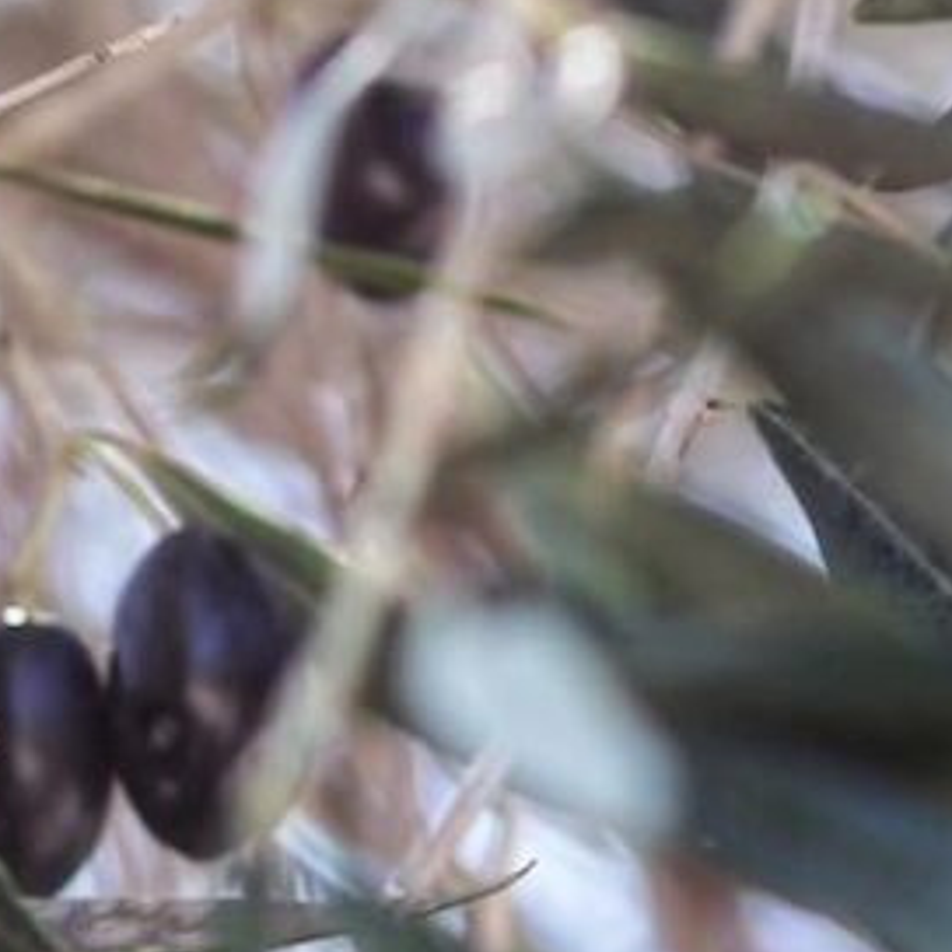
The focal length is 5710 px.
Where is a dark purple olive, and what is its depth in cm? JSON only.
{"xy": [194, 680], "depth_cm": 36.0}
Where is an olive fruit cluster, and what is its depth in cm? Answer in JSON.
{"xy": [127, 712], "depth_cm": 36.4}
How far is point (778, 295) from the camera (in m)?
0.270
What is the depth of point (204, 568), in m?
0.364
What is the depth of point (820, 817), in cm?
26.1
